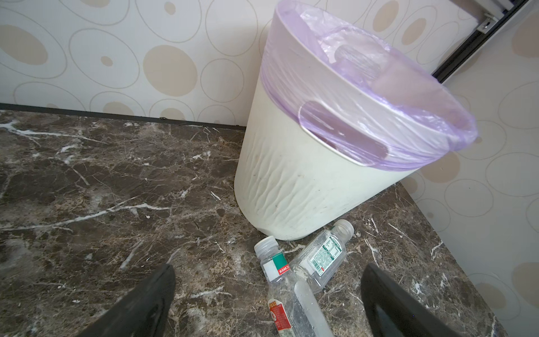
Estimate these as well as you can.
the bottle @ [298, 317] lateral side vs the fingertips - Right.
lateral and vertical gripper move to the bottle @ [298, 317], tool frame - Right by 4 centimeters, then down by 20 centimeters.
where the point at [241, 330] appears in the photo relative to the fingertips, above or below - Below.
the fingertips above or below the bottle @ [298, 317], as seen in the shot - Above.
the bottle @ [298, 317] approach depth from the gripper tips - 8 centimeters.
